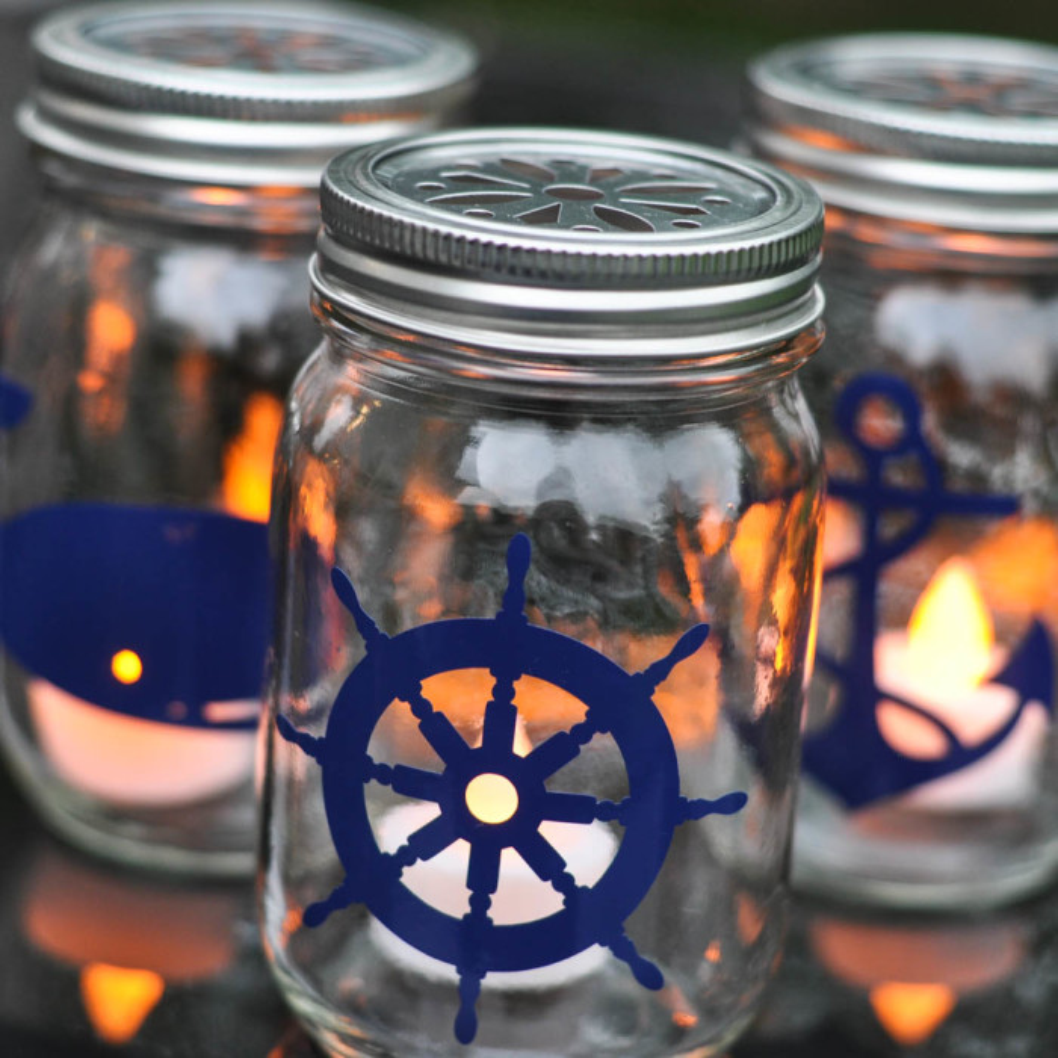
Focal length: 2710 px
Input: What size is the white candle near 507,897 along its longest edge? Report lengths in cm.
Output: 3.3 centimetres
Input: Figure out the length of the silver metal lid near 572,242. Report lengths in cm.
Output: 6.8 centimetres
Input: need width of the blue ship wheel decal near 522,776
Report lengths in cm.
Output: 7.2 centimetres
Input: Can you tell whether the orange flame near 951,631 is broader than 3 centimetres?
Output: Nope
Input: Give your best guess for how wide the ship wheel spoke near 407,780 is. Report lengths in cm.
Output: 0.4 centimetres
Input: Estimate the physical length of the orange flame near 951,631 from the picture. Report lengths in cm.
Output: 2.3 centimetres
